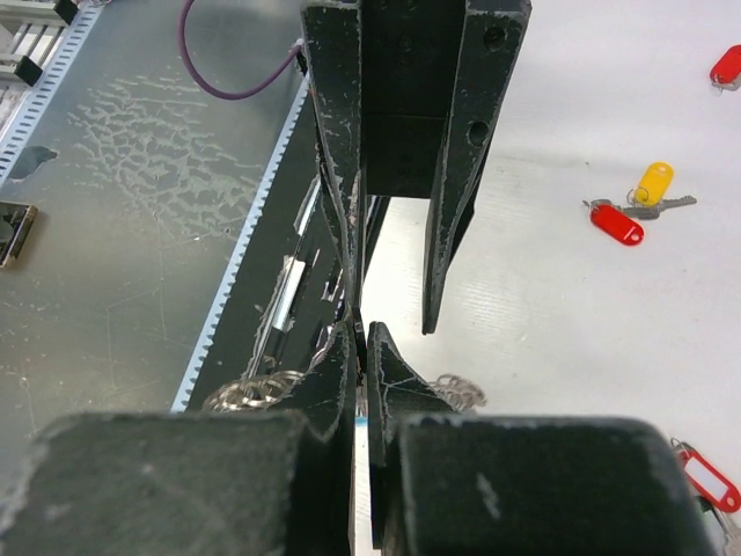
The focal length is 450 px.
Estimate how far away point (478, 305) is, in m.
0.40
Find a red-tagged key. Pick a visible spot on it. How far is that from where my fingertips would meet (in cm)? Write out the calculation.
Where the fingertips would meet: pixel (364, 330), depth ≈ 14.9 cm
Red-tagged key: pixel (606, 217), depth ≈ 40.3 cm
Ahead = object depth − fingertip depth = 40.3 − 14.9 = 25.4 cm
Right of the fingertips ≈ 21.3 cm
Down from the fingertips ≈ -7.3 cm
Straight-line distance = √(ahead² + right² + down²) = √(25.4² + 21.3² + (-7.3)²) = 33.9 cm
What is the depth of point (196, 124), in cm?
52.5
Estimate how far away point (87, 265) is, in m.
0.49
